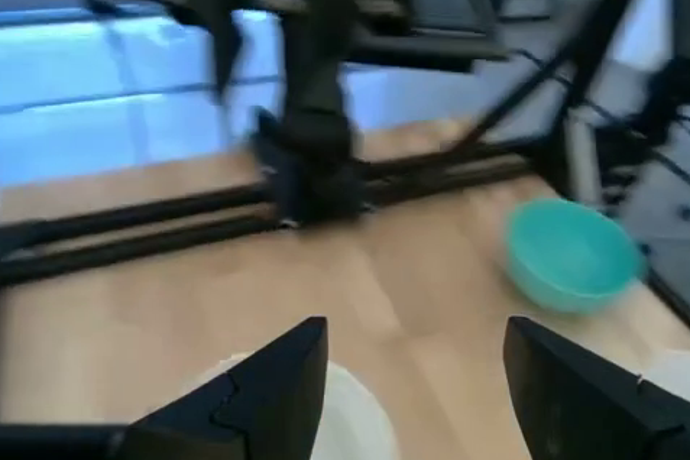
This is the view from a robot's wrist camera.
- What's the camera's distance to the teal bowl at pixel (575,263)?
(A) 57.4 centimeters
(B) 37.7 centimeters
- A
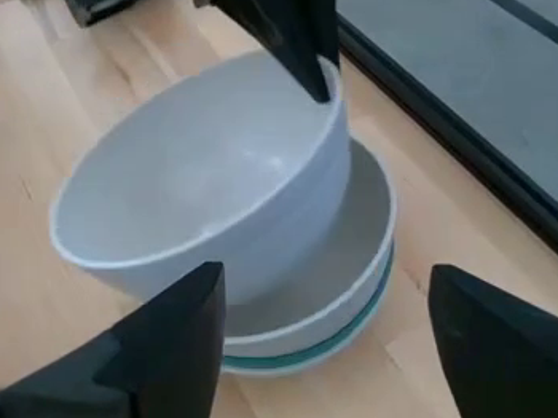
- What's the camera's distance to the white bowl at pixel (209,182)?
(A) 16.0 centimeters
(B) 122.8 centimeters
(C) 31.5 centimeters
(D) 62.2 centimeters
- C
